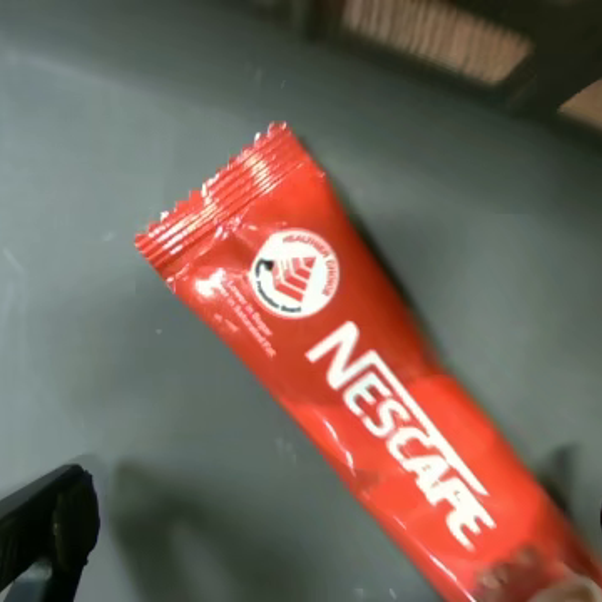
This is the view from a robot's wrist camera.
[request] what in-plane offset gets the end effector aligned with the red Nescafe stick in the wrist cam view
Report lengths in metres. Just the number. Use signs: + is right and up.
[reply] -0.015, 0.038
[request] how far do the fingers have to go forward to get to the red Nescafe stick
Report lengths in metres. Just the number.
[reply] 0.018
